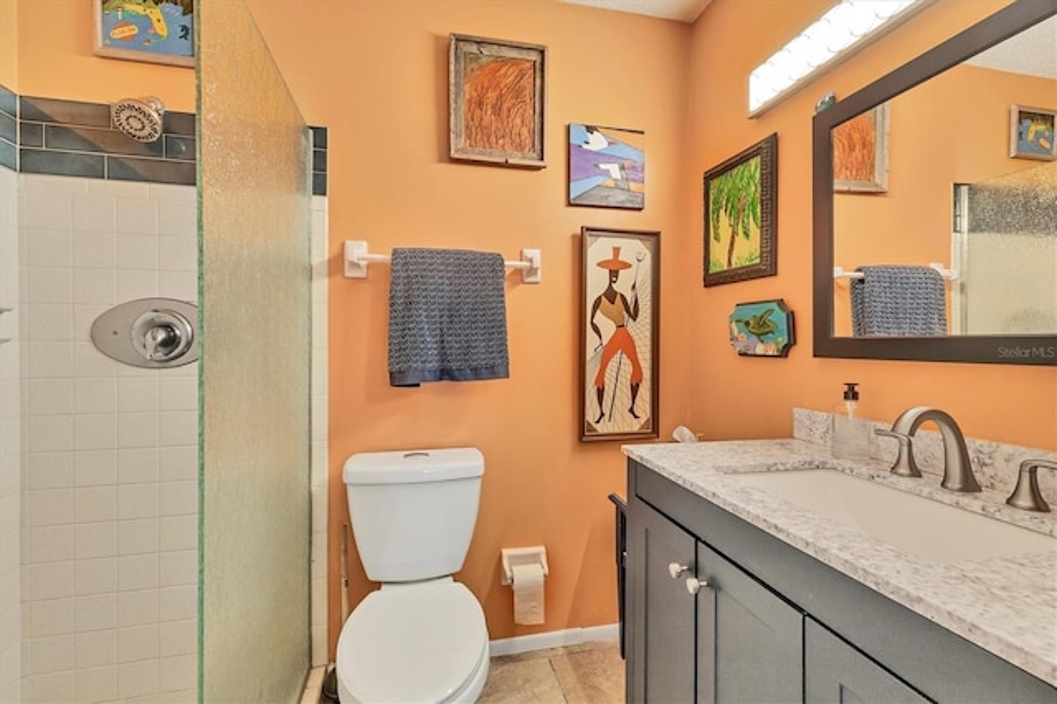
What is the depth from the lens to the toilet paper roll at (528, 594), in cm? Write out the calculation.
Opposite edges: (529, 563), (528, 626)
Real size across the line of sight ~ 22.1 cm
Size in pixels = sqrt((529 - 528)**2 + (626 - 563)**2) = 63 px
Focal length ~ 480 px
Depth = focal length * real size / size in pixels = 480 * 22.1 / 63 = 168.4 cm
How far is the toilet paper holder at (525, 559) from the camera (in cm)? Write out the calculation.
Opposite edges: (501, 565), (548, 565)
Real size across the line of sight ~ 17.2 cm
Size in pixels = 548 - 501 = 47 px
Depth = focal length * real size / size in pixels = 480 * 17.2 / 47 = 175.7 cm
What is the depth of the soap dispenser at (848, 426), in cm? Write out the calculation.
Opposite edges: (851, 382), (851, 460)
Real size across the line of sight ~ 18.9 cm
Size in pixels = 460 - 382 = 78 px
Depth = focal length * real size / size in pixels = 480 * 18.9 / 78 = 116.3 cm
